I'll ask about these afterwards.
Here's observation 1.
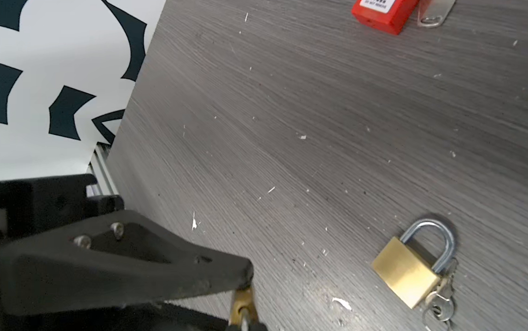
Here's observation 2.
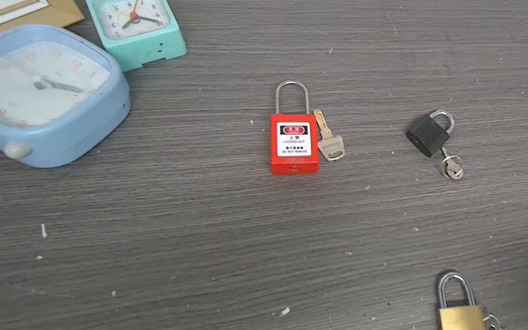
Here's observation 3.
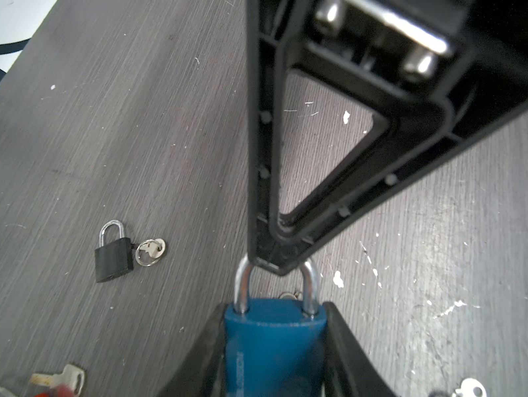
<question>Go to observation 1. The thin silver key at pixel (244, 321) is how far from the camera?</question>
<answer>The camera is 9.4 centimeters from the thin silver key at pixel (244, 321).</answer>
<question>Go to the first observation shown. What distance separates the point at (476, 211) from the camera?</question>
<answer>Roughly 19.7 centimeters.</answer>
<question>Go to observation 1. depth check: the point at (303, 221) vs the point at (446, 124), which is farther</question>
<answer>Probably the point at (303, 221).</answer>
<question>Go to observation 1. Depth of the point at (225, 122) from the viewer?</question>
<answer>Its depth is about 37.4 centimeters.</answer>
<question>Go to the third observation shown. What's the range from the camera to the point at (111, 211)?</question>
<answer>Estimated at 23.6 centimeters.</answer>
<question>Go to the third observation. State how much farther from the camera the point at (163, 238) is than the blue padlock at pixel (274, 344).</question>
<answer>by 13.5 centimeters</answer>
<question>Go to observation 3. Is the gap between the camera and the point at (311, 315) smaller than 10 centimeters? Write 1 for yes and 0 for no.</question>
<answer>1</answer>
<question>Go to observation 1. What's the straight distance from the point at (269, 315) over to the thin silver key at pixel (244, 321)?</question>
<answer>20.9 centimeters</answer>
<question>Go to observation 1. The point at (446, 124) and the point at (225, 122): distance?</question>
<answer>roughly 23.5 centimeters</answer>
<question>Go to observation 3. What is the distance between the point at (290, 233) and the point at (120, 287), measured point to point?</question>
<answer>Around 20.7 centimeters, point to point.</answer>
